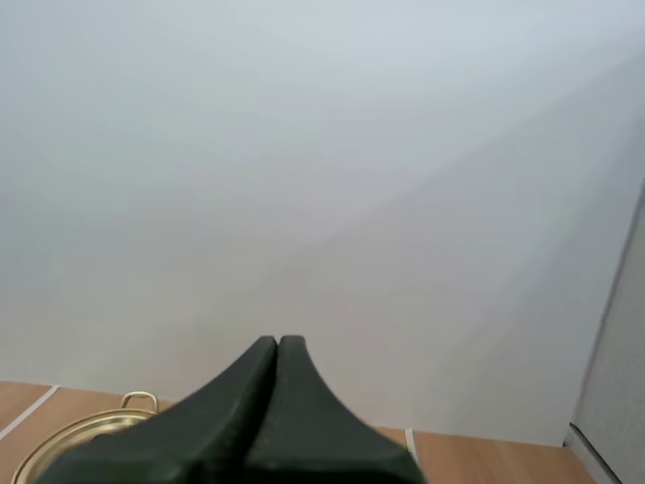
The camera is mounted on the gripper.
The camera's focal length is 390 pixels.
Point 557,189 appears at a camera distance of 54 centimeters.
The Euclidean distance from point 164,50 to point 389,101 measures 31 centimeters.
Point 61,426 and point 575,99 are 88 centimeters apart.
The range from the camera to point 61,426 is 60 centimeters.
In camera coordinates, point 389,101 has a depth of 52 centimeters.
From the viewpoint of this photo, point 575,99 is 51 centimeters away.
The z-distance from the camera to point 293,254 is 59 centimeters.
